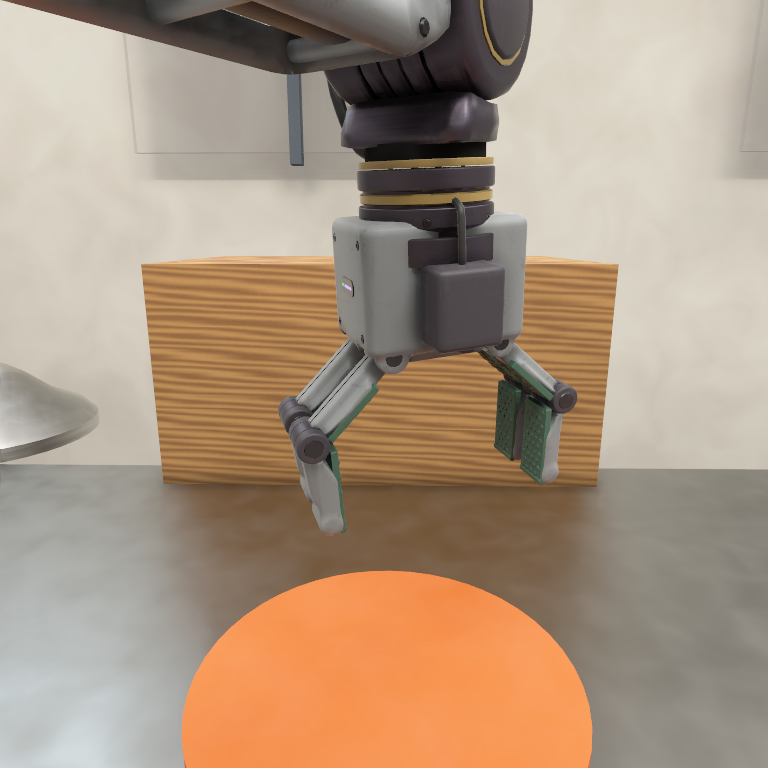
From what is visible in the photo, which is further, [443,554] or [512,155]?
[512,155]

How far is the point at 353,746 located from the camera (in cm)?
30.1

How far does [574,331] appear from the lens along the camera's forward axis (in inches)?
33.61

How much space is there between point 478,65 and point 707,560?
2.287 feet

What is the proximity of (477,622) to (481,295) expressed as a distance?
260 millimetres

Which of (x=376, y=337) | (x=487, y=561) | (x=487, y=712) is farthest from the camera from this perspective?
(x=487, y=561)

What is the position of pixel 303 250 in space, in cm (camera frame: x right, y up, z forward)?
(-38.2, 63.4, 270.6)

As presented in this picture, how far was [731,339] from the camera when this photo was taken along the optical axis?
2774 mm

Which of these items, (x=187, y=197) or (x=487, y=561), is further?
(x=187, y=197)

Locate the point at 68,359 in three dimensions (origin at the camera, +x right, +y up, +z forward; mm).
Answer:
(-1583, 123, 2857)

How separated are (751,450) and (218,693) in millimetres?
3250

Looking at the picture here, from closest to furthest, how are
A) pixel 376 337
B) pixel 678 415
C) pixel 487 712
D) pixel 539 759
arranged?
pixel 376 337 < pixel 539 759 < pixel 487 712 < pixel 678 415

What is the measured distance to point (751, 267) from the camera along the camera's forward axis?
2.689 meters

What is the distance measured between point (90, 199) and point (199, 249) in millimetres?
545

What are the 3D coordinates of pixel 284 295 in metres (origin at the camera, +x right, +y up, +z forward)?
(-0.148, 0.132, 0.848)

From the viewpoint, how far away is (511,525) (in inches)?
31.14

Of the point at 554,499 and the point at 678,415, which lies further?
the point at 678,415

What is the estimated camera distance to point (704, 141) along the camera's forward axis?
8.392ft

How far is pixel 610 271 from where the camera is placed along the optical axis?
2.727ft

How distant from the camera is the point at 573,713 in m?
0.322

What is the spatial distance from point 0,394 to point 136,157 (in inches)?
75.19

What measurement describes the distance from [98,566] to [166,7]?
0.684 metres

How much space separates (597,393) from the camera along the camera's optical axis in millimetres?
876
